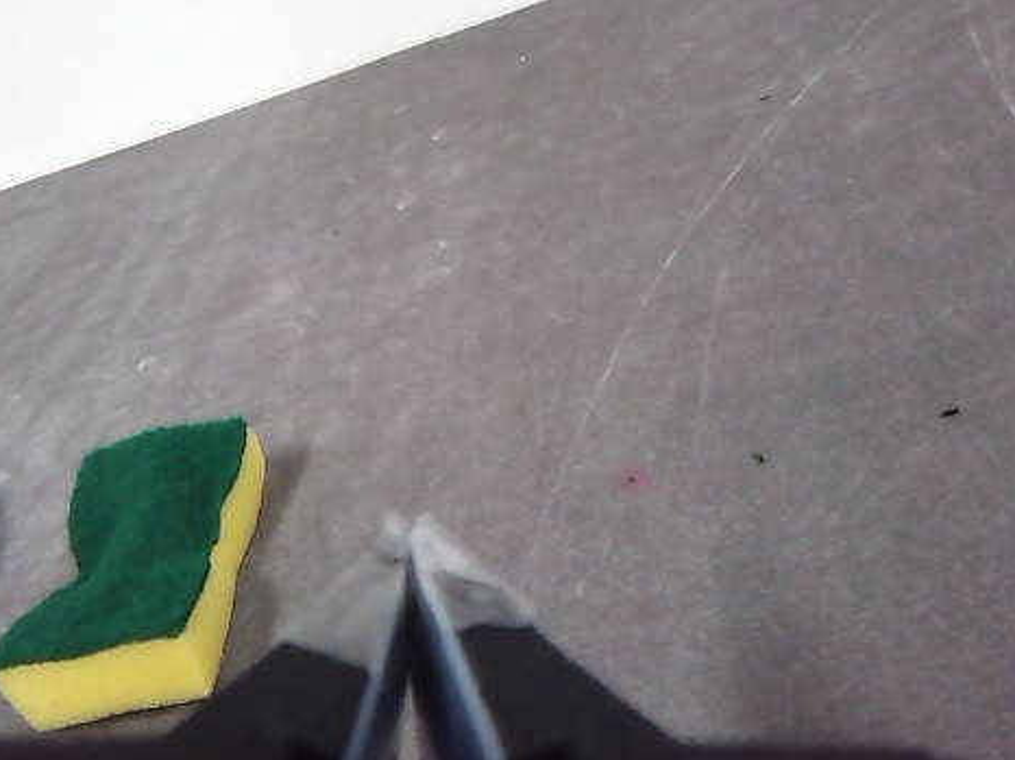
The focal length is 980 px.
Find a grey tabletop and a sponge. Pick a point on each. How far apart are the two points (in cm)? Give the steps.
Grey tabletop: at (743, 275), depth: about 36.0 cm
Sponge: at (140, 565), depth: about 29.5 cm
Offset in the image plane: about 22.3 cm
Depth offset = 36.0 - 29.5 = 6.5 cm
Total distance = sqrt(offset in the image plane^2 + depth offset^2) = sqrt(22.3^2 + 6.5^2) = 23.2 cm
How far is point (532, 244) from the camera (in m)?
0.43
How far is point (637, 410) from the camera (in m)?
0.32
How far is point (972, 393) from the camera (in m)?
0.28
